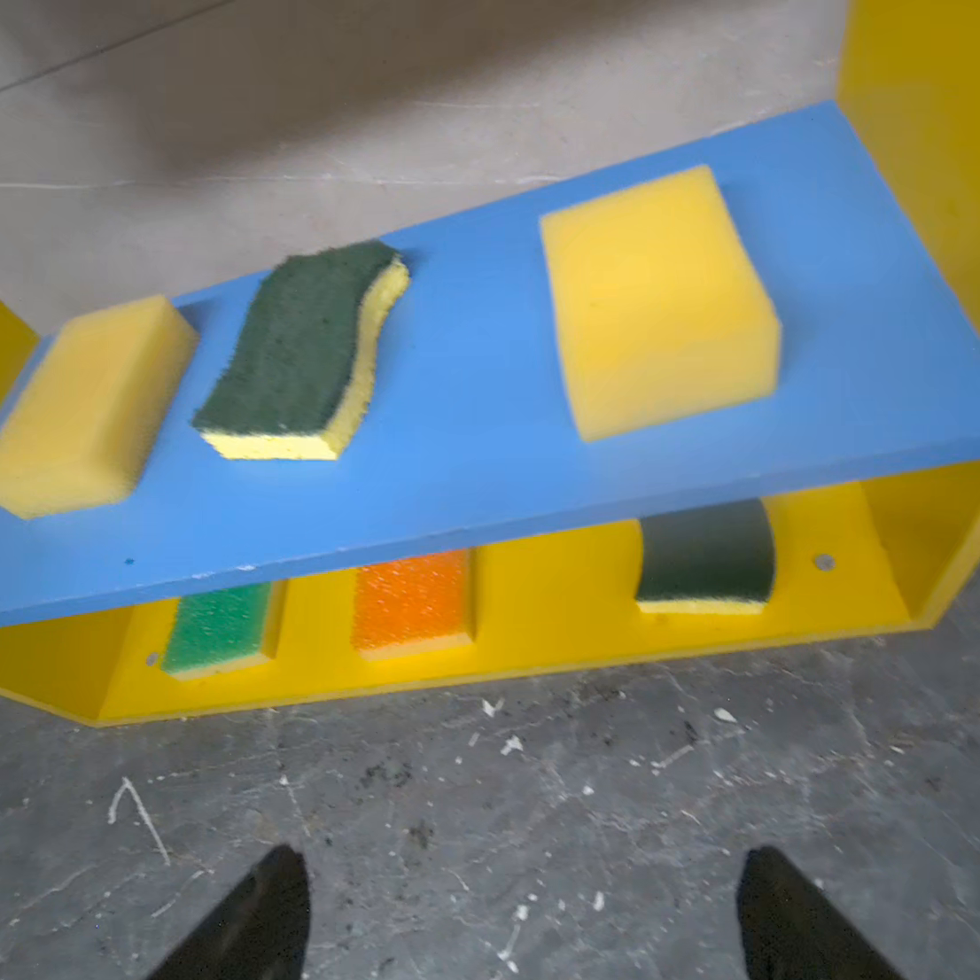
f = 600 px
Depth-wise, of the yellow sponge seen at [74, 440] and the bright green sponge seen at [228, 622], the nearer is the yellow sponge.
In camera coordinates, the dark-green wavy-edged sponge seen at [287, 404] has a depth of 9.8 in.
